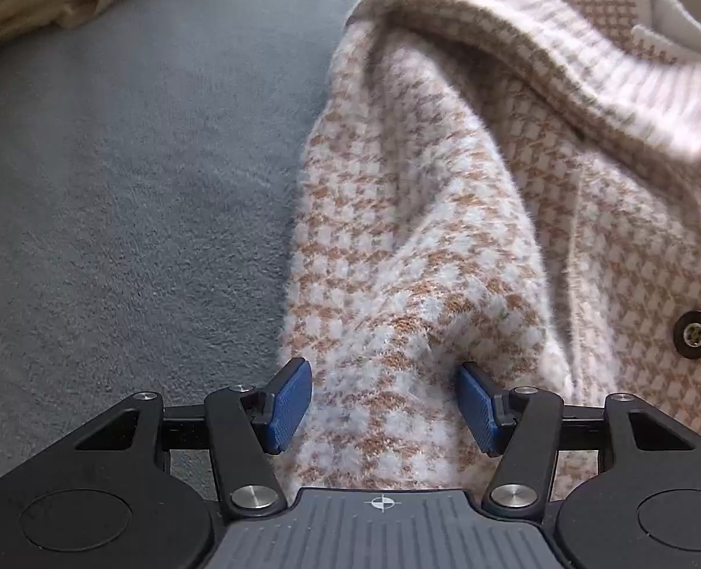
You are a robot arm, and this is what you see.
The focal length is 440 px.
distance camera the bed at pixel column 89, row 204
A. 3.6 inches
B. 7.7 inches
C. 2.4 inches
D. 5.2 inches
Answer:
B.
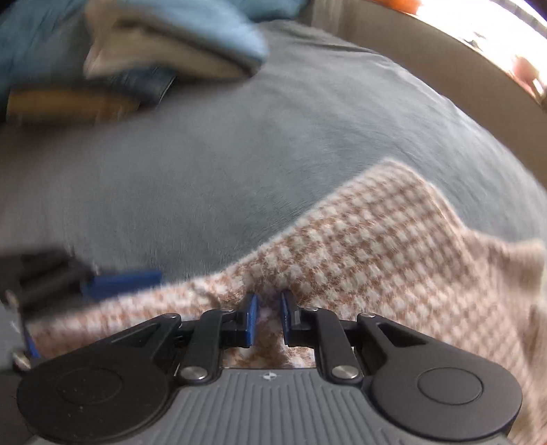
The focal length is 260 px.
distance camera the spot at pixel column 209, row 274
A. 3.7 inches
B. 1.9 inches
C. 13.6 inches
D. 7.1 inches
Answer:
D.
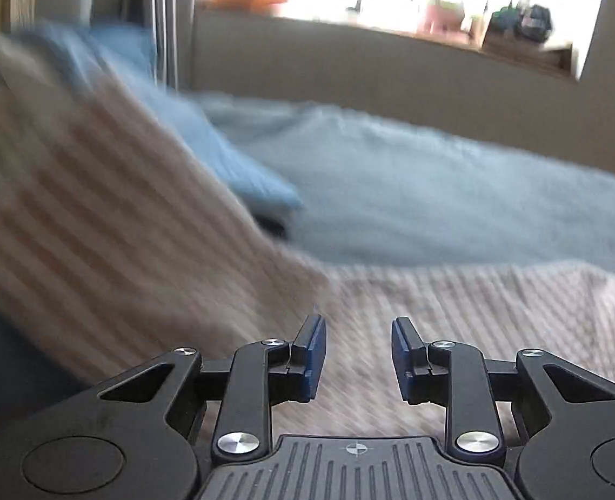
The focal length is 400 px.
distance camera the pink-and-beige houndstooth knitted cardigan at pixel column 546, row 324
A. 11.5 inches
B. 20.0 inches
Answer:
A.
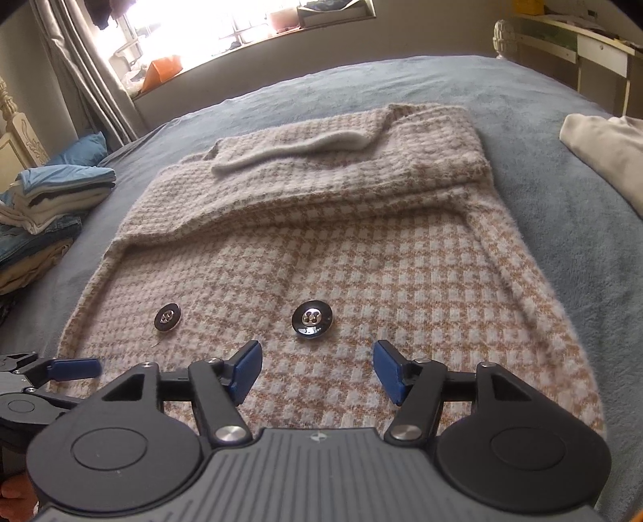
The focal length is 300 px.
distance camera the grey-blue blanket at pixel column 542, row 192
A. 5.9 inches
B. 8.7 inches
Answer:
B.
